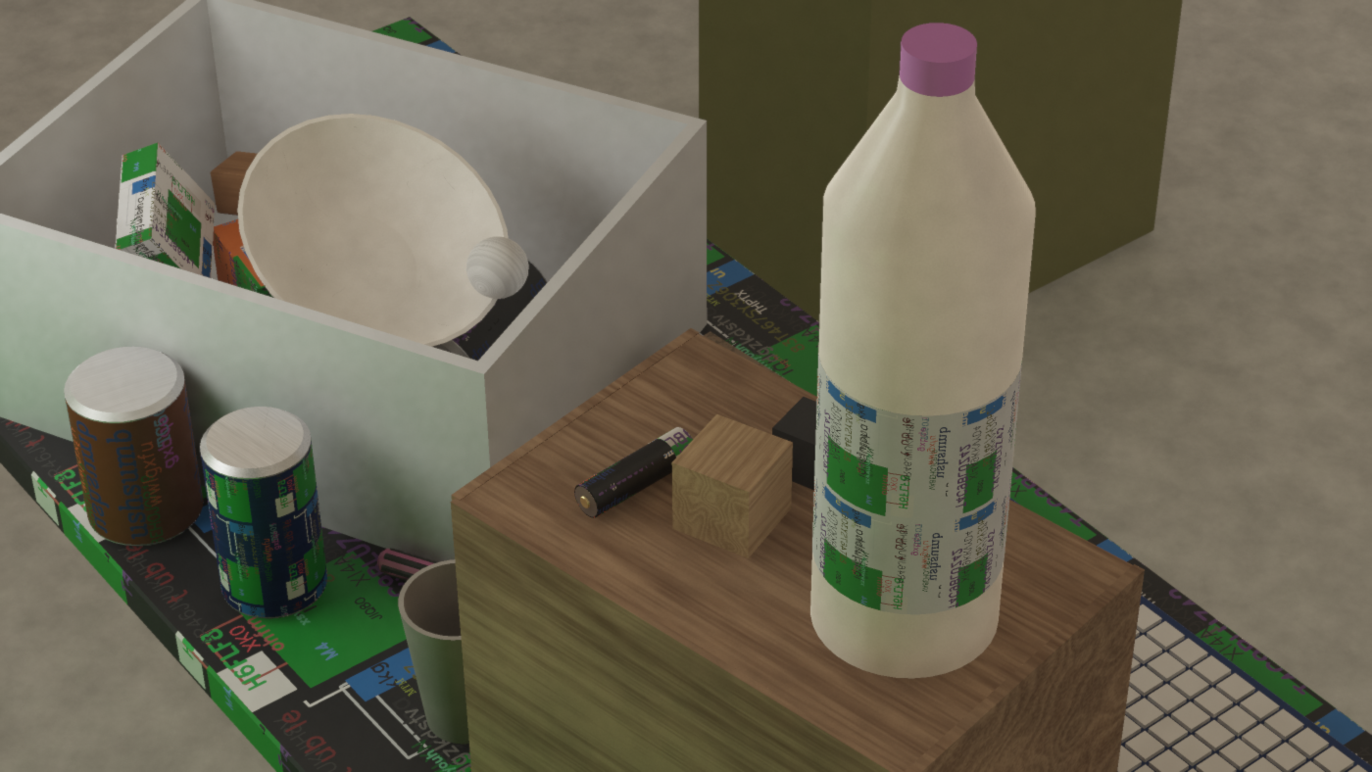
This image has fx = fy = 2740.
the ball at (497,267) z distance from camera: 1.73 m
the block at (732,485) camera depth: 1.29 m
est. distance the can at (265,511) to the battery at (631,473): 0.37 m
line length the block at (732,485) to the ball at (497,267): 0.48 m
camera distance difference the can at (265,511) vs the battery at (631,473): 0.30 m
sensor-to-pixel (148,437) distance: 1.69 m
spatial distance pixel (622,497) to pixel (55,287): 0.56 m
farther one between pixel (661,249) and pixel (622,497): pixel (661,249)
